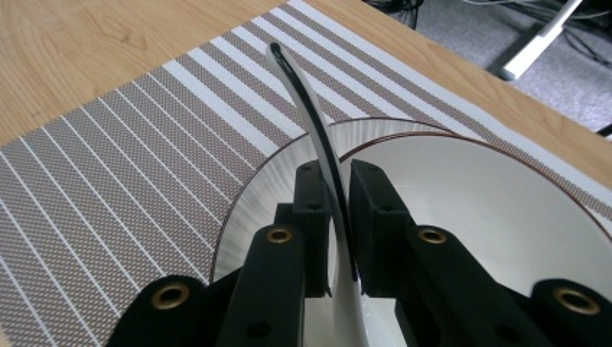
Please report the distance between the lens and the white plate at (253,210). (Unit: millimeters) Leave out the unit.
157
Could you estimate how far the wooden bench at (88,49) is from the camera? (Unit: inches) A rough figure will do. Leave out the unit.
10
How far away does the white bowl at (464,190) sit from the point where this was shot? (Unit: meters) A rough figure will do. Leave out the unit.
0.14
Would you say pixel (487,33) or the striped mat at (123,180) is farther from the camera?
pixel (487,33)
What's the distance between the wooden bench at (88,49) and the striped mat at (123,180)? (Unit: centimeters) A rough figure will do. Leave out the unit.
13
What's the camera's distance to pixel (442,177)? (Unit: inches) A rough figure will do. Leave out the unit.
5
